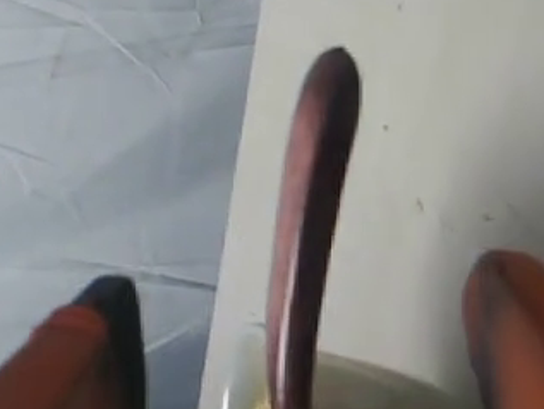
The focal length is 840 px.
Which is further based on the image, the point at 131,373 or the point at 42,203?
the point at 42,203

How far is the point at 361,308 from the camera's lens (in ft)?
0.938

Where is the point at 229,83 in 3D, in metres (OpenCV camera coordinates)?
(-0.030, -0.085, 0.589)

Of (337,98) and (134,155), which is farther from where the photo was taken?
(134,155)

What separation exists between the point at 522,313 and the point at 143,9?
1.507 ft

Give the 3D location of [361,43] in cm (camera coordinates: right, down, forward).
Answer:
(2.8, -5.1, 26.5)

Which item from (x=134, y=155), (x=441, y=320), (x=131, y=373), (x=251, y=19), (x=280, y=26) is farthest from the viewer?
(x=134, y=155)

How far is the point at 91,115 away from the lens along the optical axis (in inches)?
22.94

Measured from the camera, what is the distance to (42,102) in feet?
1.848

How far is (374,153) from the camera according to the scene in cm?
26.2

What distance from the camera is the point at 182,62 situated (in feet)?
1.853

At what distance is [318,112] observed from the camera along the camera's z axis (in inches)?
4.49

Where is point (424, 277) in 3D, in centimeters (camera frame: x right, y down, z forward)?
(4.2, 2.0, 23.4)

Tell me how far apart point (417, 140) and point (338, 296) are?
9.4 centimetres

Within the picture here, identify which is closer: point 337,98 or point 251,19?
point 337,98

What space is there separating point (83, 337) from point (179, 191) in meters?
0.563

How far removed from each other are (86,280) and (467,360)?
2.062ft

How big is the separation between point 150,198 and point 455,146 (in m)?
0.469

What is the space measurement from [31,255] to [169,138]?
0.152m

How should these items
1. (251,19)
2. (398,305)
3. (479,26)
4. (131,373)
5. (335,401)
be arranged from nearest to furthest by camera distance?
1. (131,373)
2. (335,401)
3. (479,26)
4. (398,305)
5. (251,19)

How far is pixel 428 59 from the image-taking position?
219mm

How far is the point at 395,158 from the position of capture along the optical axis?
24.6 cm

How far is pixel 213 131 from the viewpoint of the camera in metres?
0.621
